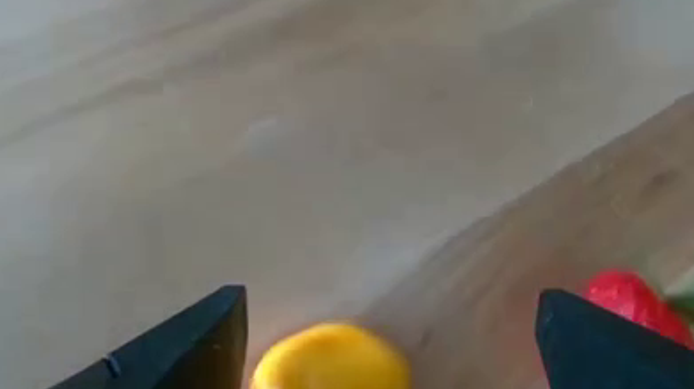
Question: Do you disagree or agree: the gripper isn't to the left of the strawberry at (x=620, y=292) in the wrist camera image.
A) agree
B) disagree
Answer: B

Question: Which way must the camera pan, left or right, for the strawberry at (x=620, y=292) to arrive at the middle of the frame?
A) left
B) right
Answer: B

